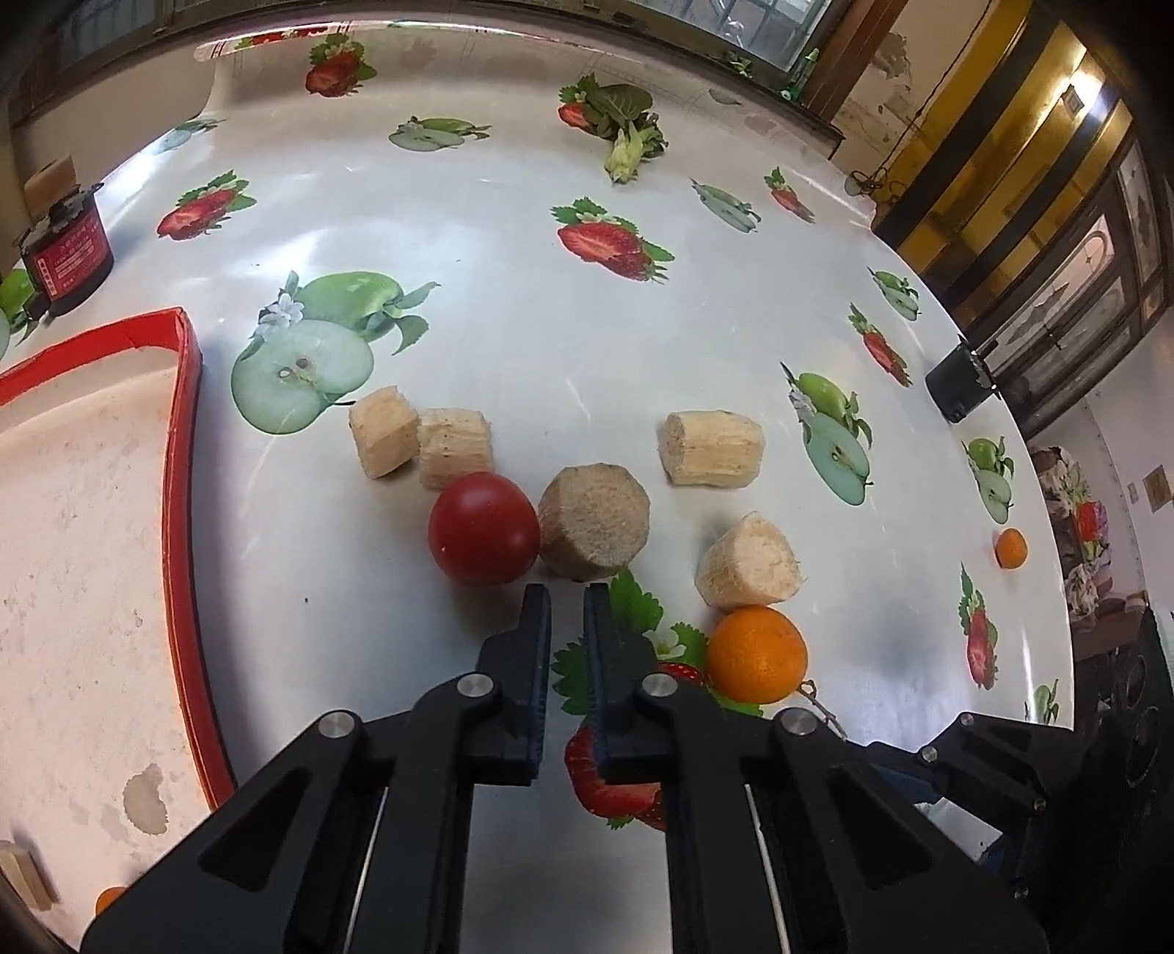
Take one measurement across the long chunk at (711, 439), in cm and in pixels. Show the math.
True span: about 2.9 cm
Opposite edges: (708, 486), (713, 410)
Span in the image = sqrt((713 - 708)^2 + (486 - 410)^2) = 76 px
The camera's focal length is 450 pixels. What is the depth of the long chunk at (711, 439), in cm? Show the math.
Depth = focal length * true span / span in the image = 450 * 2.9 / 76 = 17.2 cm
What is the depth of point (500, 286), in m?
0.201
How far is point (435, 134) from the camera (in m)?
0.279
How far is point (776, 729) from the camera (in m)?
0.065
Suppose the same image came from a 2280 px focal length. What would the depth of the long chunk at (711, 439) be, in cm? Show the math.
Depth = focal length * true span / span in the image = 2280 * 2.9 / 76 = 87.0 cm
